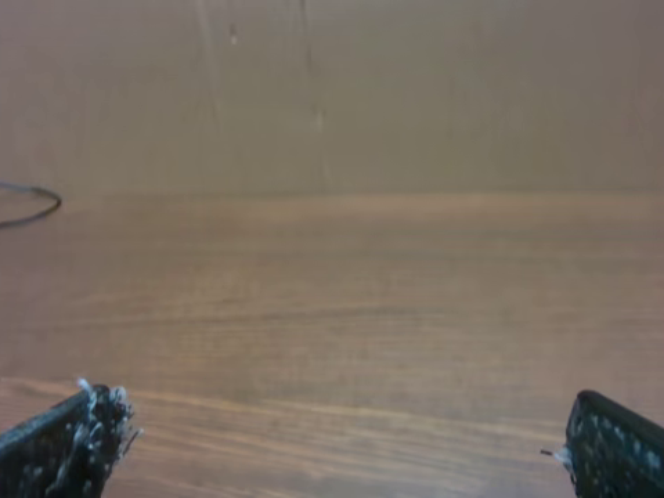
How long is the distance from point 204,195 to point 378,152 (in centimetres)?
28.4

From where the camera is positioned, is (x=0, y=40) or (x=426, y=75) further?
(x=0, y=40)

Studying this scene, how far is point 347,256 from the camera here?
1.661 ft

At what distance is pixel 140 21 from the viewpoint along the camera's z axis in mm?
597

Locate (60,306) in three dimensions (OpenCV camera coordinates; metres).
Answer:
(-0.290, 0.061, 0.490)

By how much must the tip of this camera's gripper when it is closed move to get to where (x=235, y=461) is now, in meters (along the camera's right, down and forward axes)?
(-0.068, 0.107, 0.207)

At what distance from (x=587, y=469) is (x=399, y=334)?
0.30 meters

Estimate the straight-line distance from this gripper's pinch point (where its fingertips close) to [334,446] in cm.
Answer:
22.9

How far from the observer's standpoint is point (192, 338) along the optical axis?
0.42 meters

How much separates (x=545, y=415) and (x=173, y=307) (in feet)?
1.16

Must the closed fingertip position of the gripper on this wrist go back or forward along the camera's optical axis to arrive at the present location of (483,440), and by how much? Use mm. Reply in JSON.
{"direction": "forward", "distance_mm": 194}

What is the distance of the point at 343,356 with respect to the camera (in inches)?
14.70

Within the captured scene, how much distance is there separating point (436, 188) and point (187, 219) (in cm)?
35.3

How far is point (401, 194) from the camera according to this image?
0.63 m

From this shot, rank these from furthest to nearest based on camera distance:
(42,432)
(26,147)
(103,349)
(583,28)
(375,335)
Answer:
(26,147)
(583,28)
(103,349)
(375,335)
(42,432)

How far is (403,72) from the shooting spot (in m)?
0.55

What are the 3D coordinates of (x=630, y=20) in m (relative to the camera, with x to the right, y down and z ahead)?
(0.328, -0.252, 0.473)

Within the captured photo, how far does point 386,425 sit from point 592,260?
0.28 m

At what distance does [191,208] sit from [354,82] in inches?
11.84

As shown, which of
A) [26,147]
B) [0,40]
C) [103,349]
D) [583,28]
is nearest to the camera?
[103,349]

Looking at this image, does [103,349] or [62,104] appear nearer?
[103,349]

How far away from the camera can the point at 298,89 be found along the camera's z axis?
0.59 metres

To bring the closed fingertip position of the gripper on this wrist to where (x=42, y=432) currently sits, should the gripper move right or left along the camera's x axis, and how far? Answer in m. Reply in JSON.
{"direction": "left", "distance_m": 0.049}

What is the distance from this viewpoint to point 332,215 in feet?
1.96

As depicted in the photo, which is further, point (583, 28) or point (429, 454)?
point (583, 28)

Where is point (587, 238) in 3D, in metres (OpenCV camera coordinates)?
(0.279, -0.011, 0.476)

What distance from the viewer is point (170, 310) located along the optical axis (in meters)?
0.46
